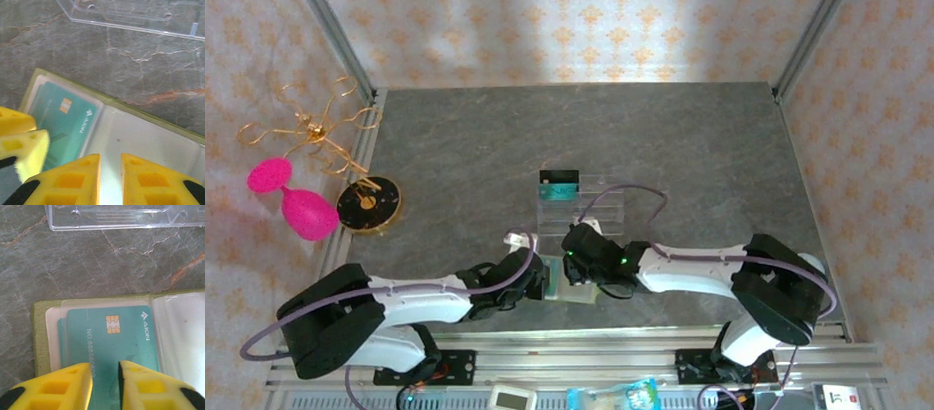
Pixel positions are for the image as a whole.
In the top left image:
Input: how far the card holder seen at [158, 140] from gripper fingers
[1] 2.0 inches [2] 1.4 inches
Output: [2] 1.4 inches
